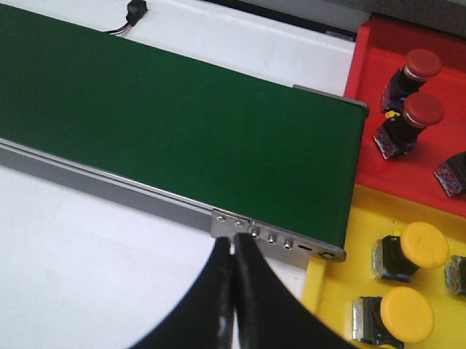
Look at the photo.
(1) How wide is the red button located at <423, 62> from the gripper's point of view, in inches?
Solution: 1.4
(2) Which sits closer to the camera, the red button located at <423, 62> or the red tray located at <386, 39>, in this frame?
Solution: red button
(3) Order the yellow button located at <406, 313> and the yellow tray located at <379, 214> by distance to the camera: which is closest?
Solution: yellow button
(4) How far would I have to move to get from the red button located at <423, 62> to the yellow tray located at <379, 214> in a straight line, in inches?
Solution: 6.5
